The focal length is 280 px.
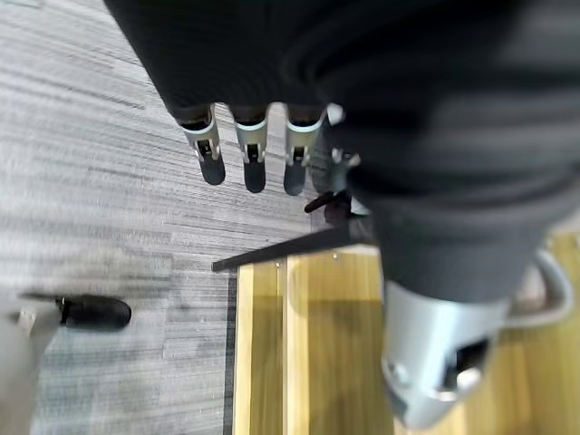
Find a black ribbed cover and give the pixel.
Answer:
[426, 119]

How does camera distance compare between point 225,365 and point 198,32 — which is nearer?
point 198,32

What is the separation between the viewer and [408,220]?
6.1cm

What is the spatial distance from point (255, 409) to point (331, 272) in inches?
12.50

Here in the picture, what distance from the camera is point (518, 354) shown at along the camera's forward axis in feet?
0.996

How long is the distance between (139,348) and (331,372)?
376 millimetres

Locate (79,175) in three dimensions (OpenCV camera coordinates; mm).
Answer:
(-399, -109, 524)

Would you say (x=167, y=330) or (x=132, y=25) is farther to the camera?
(x=167, y=330)

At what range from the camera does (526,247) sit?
68 millimetres

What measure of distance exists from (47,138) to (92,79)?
0.479 feet

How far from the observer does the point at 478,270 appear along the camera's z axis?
0.220 ft

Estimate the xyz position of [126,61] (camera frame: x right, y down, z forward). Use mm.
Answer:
(-350, -357, 586)

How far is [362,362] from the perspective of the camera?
0.394 metres

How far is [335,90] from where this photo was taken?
62 millimetres

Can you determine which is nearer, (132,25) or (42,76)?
(132,25)

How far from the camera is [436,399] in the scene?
3.47 inches

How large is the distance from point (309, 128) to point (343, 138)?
81 millimetres

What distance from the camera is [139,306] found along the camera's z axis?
53.8cm
